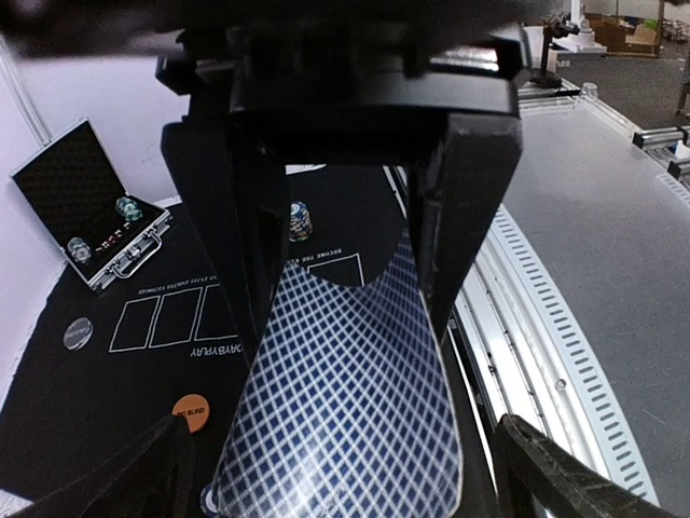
- pixel 536,80 z-depth: 31.9 in
- pixel 433,373 compared to pixel 521,393, nearer: pixel 433,373
- farthest of pixel 480,394 and pixel 228,331: pixel 228,331
- pixel 536,80 to pixel 521,393 dist: 33.5 in
- pixel 424,445 range from camera: 2.6 in
- pixel 53,421 range from camera: 14.6 in
- 3D distance between pixel 480,394 and pixel 424,445: 12.2 in
